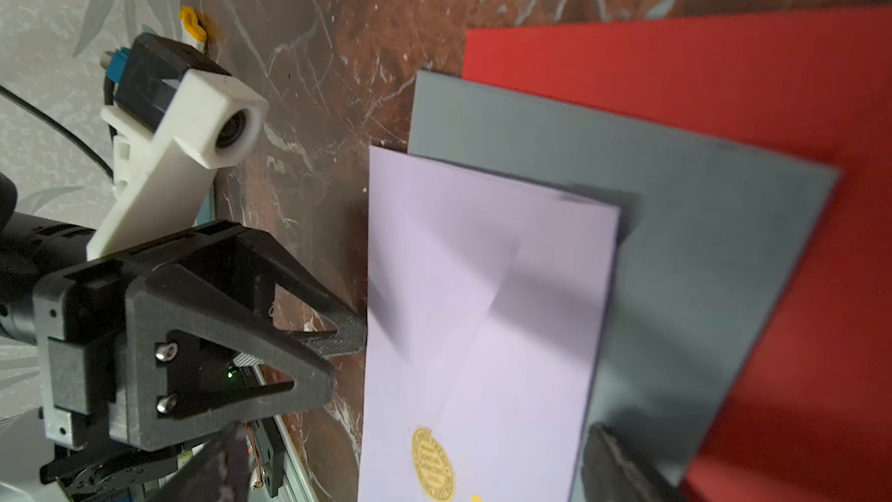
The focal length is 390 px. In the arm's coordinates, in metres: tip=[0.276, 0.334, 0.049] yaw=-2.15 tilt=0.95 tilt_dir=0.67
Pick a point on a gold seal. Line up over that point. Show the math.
Gold seal: at (431, 460)
Going straight down, the gripper lands at: (515, 381)
Gap right in the picture ≈ -0.038 m
Gap up in the picture ≈ -0.053 m
Picture right, in the arm's axes = (cos(yaw), sin(yaw)) = (cos(-2.15), sin(-2.15)) = (-0.547, -0.837)
Picture up, in the arm's axes = (-sin(yaw), cos(yaw)) = (0.837, -0.547)
Move = gap right × picture right + gap up × picture up = -0.038 × (-0.547, -0.837) + (-0.053) × (0.837, -0.547) = (-0.024, 0.061) m
Goal = tip + move = (0.276, 0.334) + (-0.024, 0.061) = (0.252, 0.395) m
Distance to move = √((-0.024)² + 0.061²) = 0.066 m
Lined up already (within 0.02 m)? 0.066 ≥ 0.02, so no
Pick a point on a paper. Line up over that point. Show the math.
Paper: at (489, 253)
Going straight down, the gripper lands at: (515, 381)
Gap right in the picture ≈ -0.012 m
Gap up in the picture ≈ 0.034 m
Picture right, in the arm's axes = (cos(yaw), sin(yaw)) = (cos(-2.15), sin(-2.15)) = (-0.547, -0.837)
Picture up, in the arm's axes = (-sin(yaw), cos(yaw)) = (0.837, -0.547)
Move = gap right × picture right + gap up × picture up = -0.012 × (-0.547, -0.837) + 0.034 × (0.837, -0.547) = (0.035, -0.009) m
Goal = tip + move = (0.276, 0.334) + (0.035, -0.009) = (0.311, 0.325) m
Distance to move = √(0.035² + (-0.009)²) = 0.036 m
Lined up already (within 0.02 m)? 0.036 ≥ 0.02, so no
